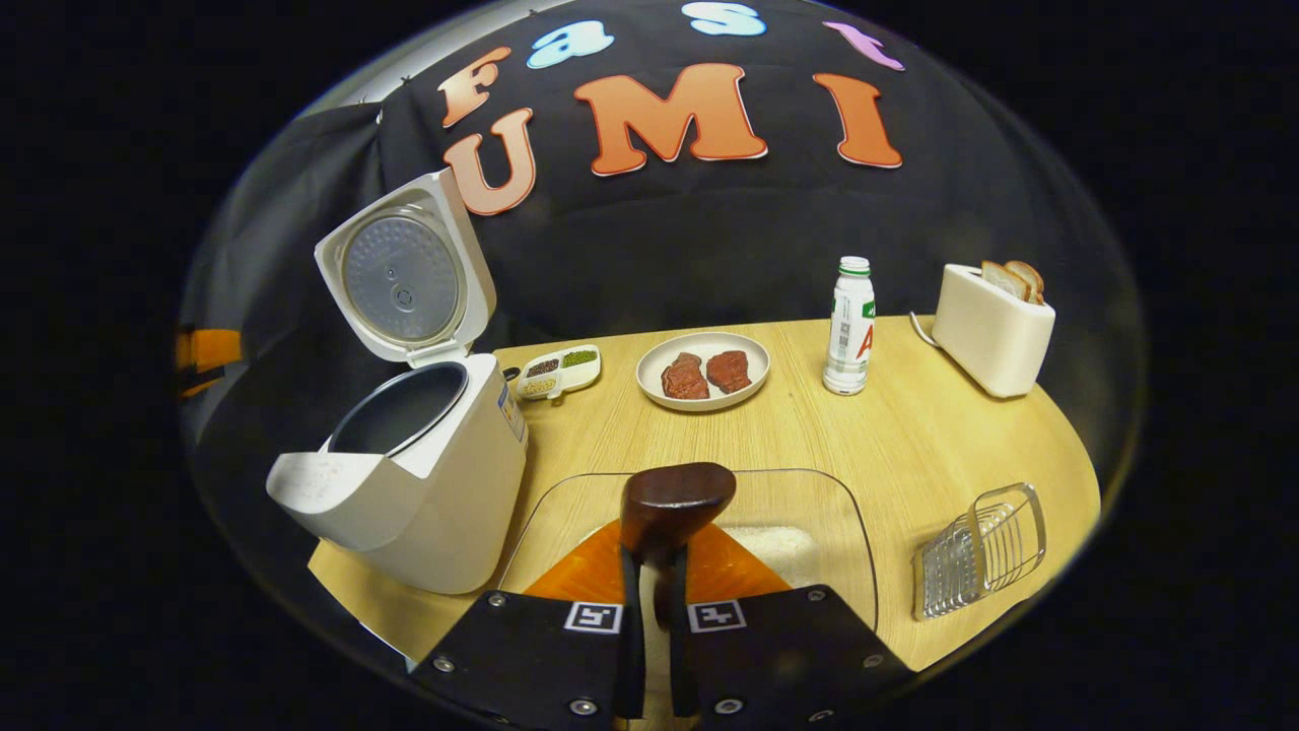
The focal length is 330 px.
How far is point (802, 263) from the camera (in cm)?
61.4
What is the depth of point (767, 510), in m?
0.276
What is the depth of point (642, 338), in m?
0.698
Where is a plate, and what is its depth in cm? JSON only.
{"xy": [705, 343], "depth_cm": 58.2}
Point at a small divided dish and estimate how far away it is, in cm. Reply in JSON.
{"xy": [561, 372], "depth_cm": 60.0}
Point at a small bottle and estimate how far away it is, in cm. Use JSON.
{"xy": [855, 292], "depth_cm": 32.6}
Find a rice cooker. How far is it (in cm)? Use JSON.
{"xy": [403, 490], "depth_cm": 15.6}
